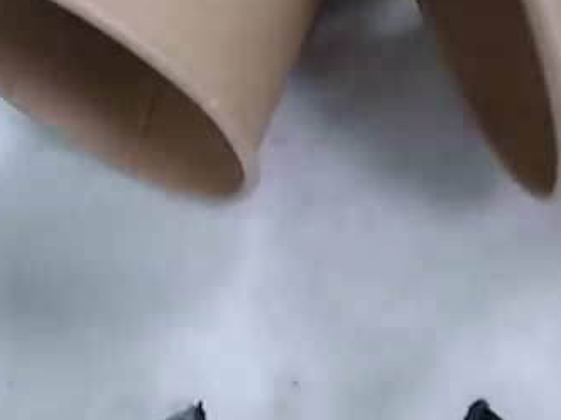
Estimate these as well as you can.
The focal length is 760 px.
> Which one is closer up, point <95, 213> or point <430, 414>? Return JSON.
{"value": "point <430, 414>"}
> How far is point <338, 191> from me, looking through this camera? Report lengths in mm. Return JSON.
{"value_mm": 166}
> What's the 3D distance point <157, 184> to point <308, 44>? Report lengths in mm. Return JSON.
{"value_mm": 47}
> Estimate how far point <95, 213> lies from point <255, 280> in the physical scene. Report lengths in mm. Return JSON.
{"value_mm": 46}
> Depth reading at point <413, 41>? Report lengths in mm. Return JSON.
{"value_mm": 172}
